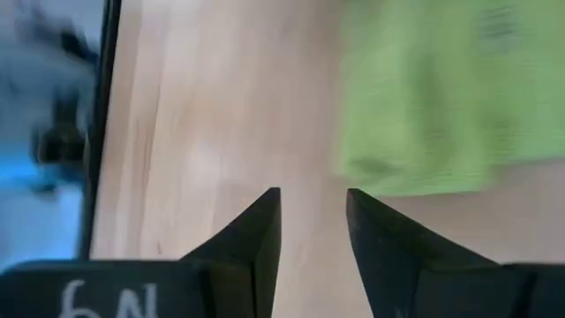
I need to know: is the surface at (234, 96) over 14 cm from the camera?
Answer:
yep
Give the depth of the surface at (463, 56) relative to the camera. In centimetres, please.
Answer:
Maybe 15.0 cm.
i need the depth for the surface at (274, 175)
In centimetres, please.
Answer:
It's roughly 20.8 cm from the lens.
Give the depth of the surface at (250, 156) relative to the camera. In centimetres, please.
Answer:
That's 21.8 cm.
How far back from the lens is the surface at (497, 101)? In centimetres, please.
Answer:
14.2 cm from the camera.
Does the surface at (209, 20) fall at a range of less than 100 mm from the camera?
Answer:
nope
